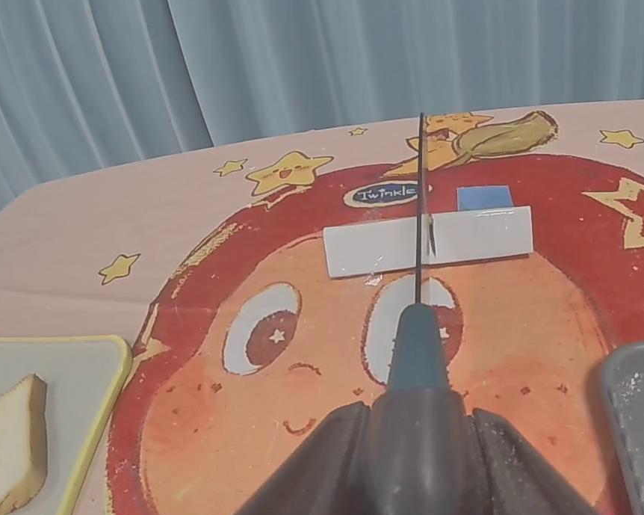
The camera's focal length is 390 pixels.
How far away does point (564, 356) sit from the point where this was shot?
The depth is 142 millimetres.

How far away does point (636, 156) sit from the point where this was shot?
The depth is 232 millimetres.

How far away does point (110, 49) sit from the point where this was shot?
The depth is 922 millimetres.

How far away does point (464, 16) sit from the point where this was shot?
The depth is 690 millimetres.

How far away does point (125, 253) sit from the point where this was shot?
The depth is 323 millimetres.

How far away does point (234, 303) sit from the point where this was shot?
The depth is 234 millimetres.

